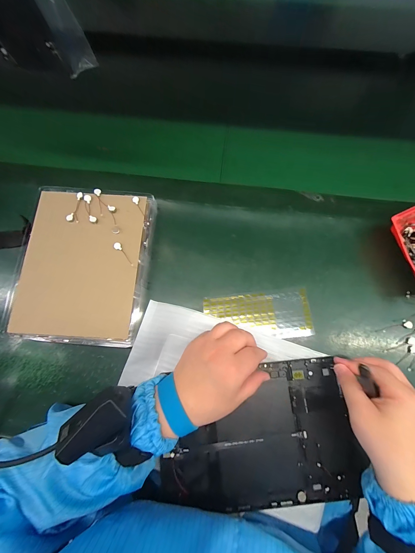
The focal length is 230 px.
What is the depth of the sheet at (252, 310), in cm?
32.8
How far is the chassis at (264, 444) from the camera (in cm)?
28.7
